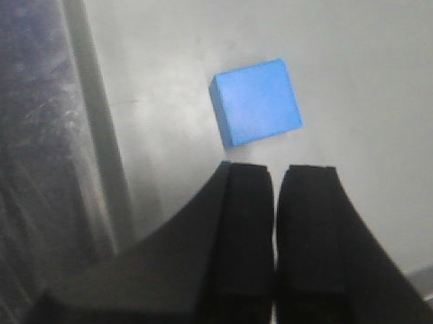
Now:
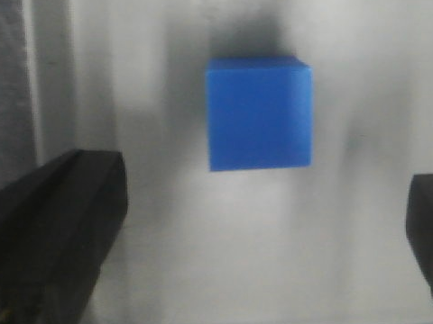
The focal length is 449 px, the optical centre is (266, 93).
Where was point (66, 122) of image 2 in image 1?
[110, 158]
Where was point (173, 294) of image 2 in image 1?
hidden
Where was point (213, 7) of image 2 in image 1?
[203, 52]
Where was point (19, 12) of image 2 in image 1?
[61, 87]
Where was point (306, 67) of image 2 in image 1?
[280, 60]
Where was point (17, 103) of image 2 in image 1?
[67, 156]
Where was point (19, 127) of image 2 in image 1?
[71, 175]
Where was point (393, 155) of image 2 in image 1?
[359, 131]
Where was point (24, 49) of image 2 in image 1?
[68, 113]
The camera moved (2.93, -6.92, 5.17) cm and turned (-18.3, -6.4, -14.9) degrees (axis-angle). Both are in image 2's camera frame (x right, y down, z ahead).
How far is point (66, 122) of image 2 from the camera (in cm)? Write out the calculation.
Match in image 1: (110, 158)
Lens distortion: small
With the camera's turn undone = (110, 158) rotated by (18.3, 6.4, 14.9) degrees = (169, -21)
Shift in y = -21 - 122 = -143 px
Pixels from centre = -21 - 93 = -114 px
Depth = (focal length * move down - pixels from centre * move ahead) / shift = (449 * (-6.92) - (-114) * 5.17) / (-143) = (-3107.08 - (-589.38)) / (-143) = -2517.7 / (-143) = 17.6 cm
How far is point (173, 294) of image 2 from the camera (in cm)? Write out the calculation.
Match in image 1: hidden, so can't triangulate
Depth by eye ~ 19.6 cm
